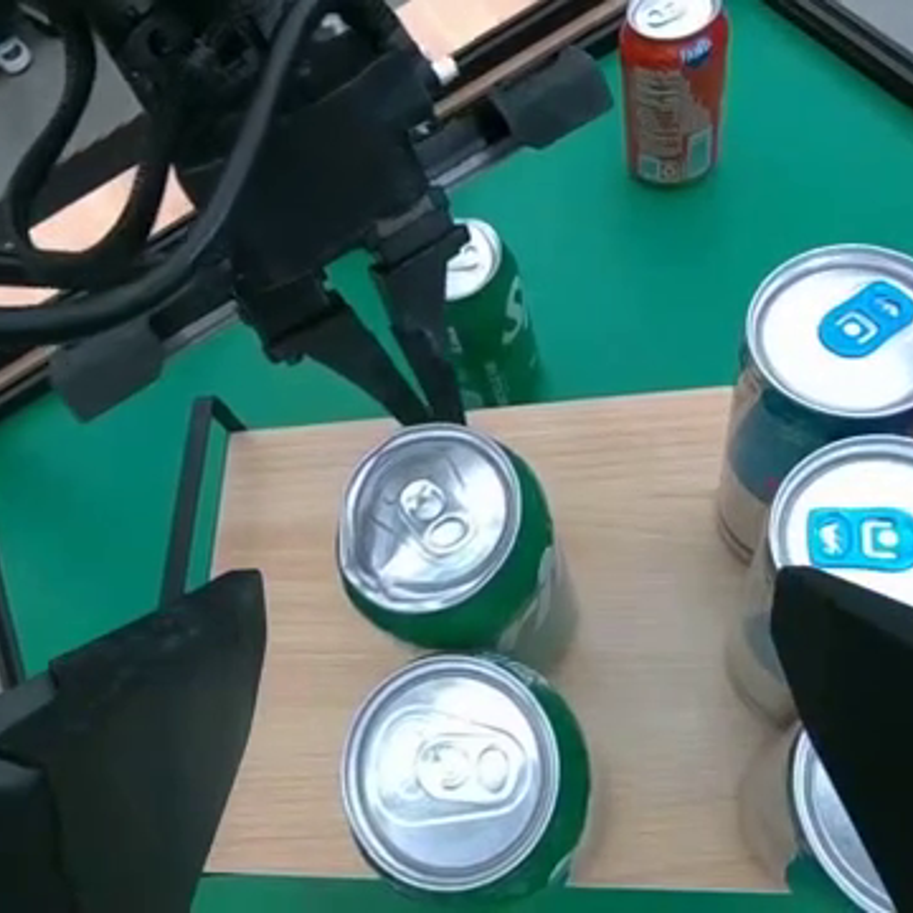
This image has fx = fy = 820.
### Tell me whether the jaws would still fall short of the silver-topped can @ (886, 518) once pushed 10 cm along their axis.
nope

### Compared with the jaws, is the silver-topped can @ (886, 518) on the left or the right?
right

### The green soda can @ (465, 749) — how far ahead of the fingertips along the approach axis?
about 6.7 cm

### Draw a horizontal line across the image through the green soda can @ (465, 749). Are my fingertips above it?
yep

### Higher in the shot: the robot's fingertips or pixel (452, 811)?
the robot's fingertips

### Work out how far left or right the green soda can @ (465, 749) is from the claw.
left by 0.4 cm

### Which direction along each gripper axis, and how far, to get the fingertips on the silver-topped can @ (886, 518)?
right by 9.4 cm, then down by 2.3 cm, then forward by 7.6 cm

